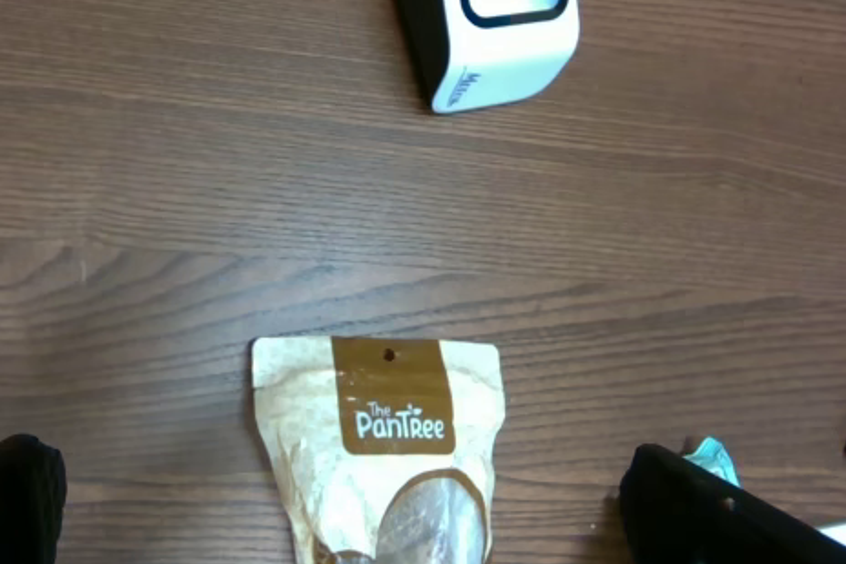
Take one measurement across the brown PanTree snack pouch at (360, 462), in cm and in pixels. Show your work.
True size ≈ 12.7 cm
Edge pixels: (272, 462), (491, 462)
Apparent size = 491 - 272 = 219 px
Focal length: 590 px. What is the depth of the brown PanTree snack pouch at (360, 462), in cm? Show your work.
Distance = focal length * true size / apparent size = 590 * 12.7 / 219 = 34.2 cm
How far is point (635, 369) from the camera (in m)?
0.393
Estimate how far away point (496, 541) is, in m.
0.350
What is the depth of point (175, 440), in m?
0.317
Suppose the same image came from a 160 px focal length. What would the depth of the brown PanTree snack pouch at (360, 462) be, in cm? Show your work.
Distance = focal length * true size / apparent size = 160 * 12.7 / 219 = 9.3 cm
